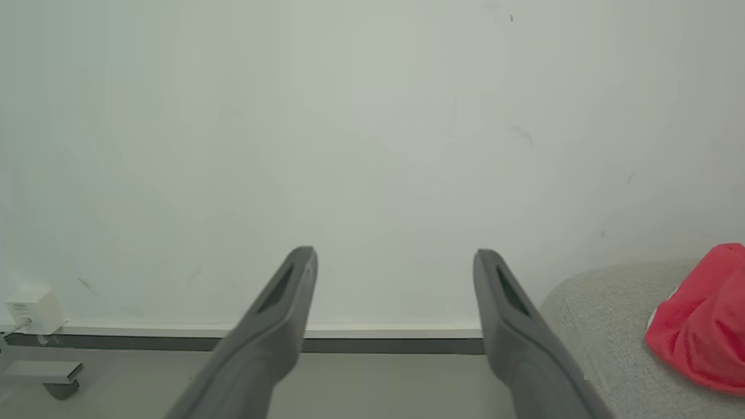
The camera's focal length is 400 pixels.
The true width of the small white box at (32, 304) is 3 inches.
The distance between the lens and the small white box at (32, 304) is 29 inches.
